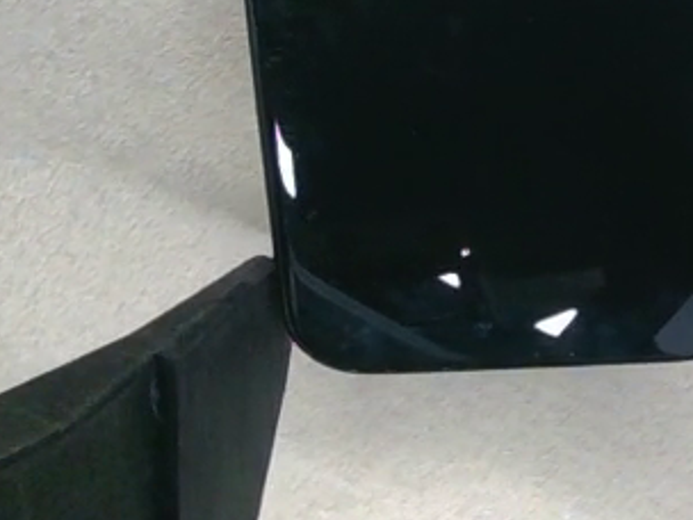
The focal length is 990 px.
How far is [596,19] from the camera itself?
115 mm

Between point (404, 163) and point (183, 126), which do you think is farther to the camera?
point (183, 126)

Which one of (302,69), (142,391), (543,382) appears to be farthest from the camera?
(543,382)

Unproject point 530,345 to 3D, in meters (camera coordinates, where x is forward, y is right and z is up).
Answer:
(0.140, 0.026, -0.012)

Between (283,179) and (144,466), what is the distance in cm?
4.4

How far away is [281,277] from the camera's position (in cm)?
14.0

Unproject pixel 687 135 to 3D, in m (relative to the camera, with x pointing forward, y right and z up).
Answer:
(0.121, 0.044, 0.016)

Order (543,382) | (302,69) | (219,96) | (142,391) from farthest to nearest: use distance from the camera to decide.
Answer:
(543,382) > (219,96) > (302,69) > (142,391)

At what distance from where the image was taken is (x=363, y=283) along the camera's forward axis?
13.8cm

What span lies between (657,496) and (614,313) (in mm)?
73

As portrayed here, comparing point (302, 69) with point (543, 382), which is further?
point (543, 382)

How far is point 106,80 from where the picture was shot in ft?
0.50

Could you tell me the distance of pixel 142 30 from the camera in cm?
14.5

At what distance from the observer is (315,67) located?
12.3cm

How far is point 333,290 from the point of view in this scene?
139 mm

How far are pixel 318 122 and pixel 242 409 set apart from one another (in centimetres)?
3.7

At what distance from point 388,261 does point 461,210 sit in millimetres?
12

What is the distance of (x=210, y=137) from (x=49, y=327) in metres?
0.05

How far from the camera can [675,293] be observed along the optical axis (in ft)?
0.44

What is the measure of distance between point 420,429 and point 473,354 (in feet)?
0.17

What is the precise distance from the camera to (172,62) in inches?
5.82

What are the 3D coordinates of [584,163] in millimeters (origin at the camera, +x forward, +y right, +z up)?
(125, 31, 12)

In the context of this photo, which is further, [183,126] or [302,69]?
[183,126]
